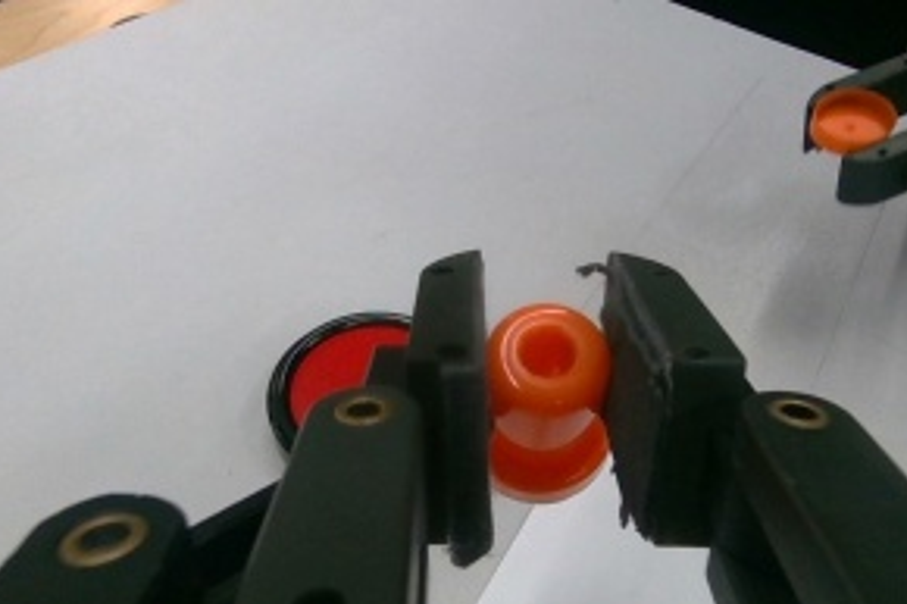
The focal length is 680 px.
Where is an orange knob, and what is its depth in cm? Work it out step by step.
Location: (545, 342)
Edge pixels: (548, 305), (548, 502)
Apparent span = 502 - 305 = 197 px
Actual span: about 3.2 cm
Depth = focal length * actual span / apparent span = 680 * 3.2 / 197 = 11.0 cm
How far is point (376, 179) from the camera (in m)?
0.303
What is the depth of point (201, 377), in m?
0.226
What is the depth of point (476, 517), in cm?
8.5
